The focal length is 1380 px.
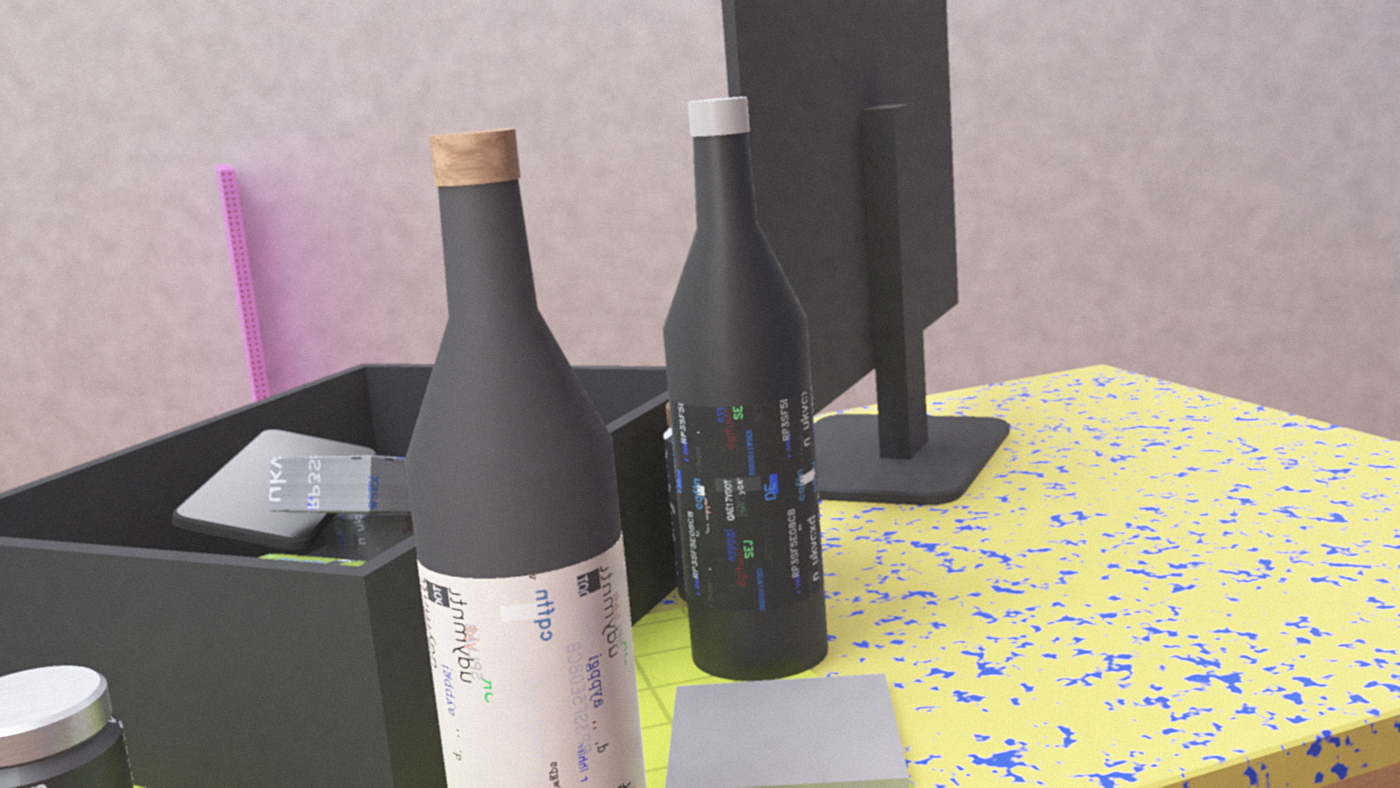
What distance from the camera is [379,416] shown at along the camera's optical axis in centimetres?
105.1

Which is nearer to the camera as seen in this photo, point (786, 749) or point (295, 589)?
point (295, 589)

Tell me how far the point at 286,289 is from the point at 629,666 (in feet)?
11.899

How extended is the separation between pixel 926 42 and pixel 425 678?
0.791 meters

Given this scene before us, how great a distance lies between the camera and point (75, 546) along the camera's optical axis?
25.90 inches

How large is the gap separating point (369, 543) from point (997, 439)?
0.529 m

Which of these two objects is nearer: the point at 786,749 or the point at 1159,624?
the point at 786,749

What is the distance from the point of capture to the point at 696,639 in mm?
747

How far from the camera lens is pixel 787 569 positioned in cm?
72.0

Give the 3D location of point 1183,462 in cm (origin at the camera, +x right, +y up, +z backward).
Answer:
(36.6, -5.2, -104.7)

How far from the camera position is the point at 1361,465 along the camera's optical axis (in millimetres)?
1005

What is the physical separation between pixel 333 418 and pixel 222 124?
3.117m

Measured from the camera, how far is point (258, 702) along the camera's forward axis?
24.63 inches

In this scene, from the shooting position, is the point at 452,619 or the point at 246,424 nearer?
the point at 452,619

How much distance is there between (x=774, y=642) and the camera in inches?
28.58

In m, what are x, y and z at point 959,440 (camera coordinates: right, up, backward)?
(0.210, -0.038, -1.120)

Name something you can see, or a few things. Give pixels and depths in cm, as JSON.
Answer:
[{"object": "monitor", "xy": [862, 225], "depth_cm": 104.1}, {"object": "box", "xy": [339, 485], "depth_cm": 73.7}]

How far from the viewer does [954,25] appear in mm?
3563
